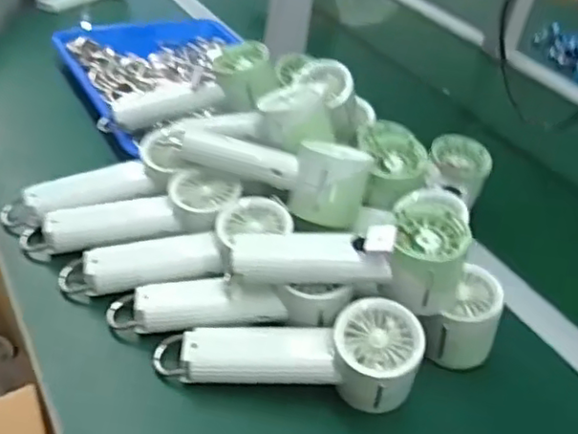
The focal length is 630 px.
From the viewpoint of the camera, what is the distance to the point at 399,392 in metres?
0.470

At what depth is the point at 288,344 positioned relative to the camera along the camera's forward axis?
481 millimetres

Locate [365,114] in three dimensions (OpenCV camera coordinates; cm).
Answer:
(8.5, -11.5, 70.1)

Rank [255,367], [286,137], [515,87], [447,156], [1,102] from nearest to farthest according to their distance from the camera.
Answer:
[255,367]
[286,137]
[447,156]
[1,102]
[515,87]

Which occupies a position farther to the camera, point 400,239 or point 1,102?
point 1,102

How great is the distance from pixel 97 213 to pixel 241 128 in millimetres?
156

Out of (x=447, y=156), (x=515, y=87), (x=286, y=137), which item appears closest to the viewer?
(x=286, y=137)

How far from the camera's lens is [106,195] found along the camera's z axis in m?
0.575

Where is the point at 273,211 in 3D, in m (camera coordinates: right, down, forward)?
(-0.013, -0.005, 0.542)

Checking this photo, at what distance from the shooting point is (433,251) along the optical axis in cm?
46.0

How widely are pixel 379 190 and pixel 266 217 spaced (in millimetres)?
104

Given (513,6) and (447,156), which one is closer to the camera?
(447,156)

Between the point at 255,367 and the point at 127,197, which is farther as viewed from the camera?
the point at 127,197

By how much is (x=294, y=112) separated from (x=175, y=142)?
11.3 cm

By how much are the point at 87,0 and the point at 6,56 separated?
0.162 m

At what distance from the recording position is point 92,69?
791mm

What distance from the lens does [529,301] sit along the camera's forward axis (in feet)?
2.010

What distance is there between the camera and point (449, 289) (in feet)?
1.562

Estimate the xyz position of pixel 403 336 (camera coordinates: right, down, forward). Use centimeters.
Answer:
(8.3, 8.7, 45.7)

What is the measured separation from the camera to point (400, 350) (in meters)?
0.454

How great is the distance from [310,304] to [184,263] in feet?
0.372

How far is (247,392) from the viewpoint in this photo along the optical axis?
562 millimetres

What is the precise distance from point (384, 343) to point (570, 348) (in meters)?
0.233
